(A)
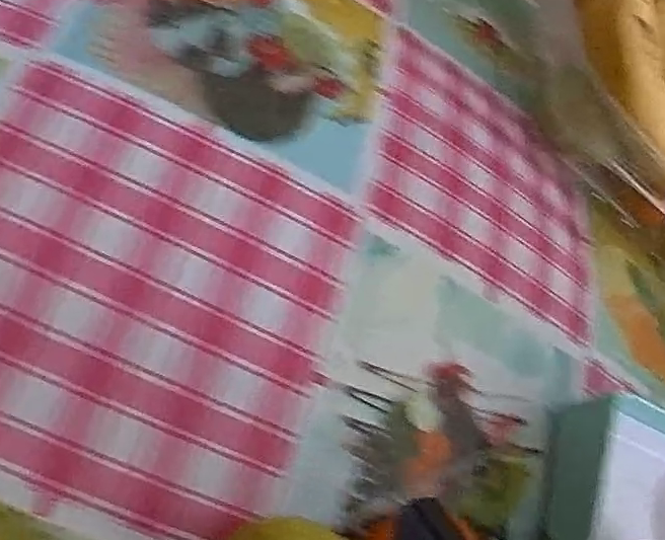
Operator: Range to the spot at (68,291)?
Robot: It's roughly 0.154 m from the lens.
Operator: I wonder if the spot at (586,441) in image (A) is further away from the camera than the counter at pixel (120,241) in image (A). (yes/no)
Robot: yes
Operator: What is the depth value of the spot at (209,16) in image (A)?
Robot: The spot at (209,16) in image (A) sits about 0.213 m away.
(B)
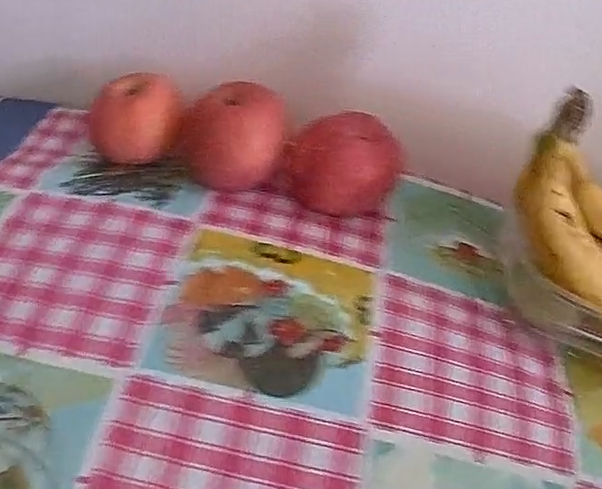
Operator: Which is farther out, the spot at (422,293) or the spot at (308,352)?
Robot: Farther: the spot at (422,293)
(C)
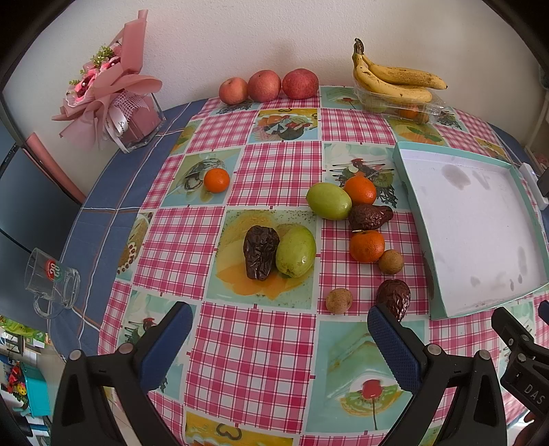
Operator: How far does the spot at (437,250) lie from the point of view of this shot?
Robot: Roughly 0.187 m from the viewpoint.
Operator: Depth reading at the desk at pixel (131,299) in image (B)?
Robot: Around 0.311 m.
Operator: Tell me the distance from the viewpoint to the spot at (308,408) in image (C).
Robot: The depth is 0.144 m.
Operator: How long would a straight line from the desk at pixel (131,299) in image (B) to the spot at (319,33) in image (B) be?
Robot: Estimated: 0.253 m.
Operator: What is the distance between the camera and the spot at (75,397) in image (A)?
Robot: About 0.145 m.
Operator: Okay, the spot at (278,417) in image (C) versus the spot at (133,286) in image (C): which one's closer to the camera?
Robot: The spot at (278,417) in image (C) is closest.
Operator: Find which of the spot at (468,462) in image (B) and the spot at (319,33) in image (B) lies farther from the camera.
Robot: Farther: the spot at (319,33) in image (B)
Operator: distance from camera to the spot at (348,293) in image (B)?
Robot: It's roughly 0.347 m from the lens.
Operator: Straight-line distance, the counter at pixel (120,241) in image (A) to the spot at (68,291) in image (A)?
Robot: My estimate is 0.021 m.
